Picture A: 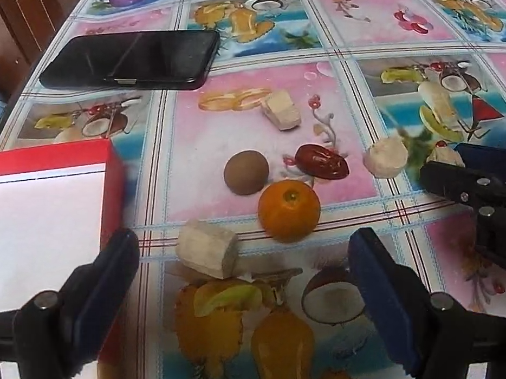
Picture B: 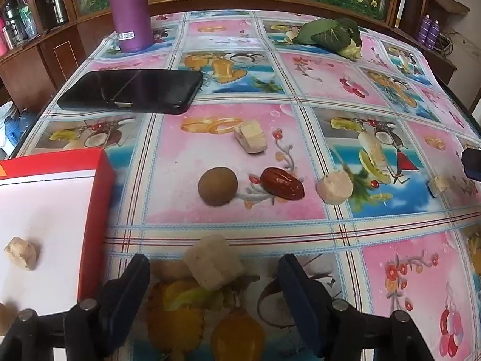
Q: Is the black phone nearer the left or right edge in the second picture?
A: left
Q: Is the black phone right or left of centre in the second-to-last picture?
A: left
